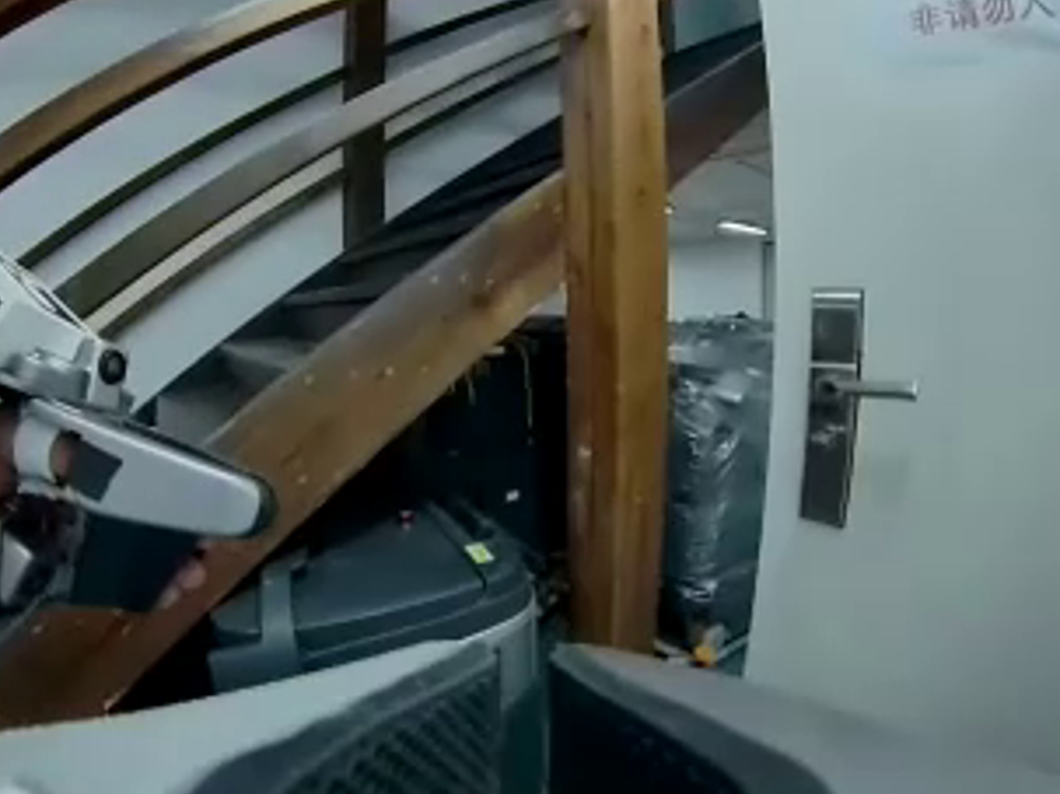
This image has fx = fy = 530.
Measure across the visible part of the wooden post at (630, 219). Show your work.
True span ≈ 18.9 cm
Opposite edges: (570, 221), (668, 219)
Apparent span = √((668 - 570)² + (221 - 219)²) = 98 px
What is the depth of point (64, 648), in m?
0.56
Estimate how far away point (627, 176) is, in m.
0.92
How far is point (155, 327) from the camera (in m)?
1.62
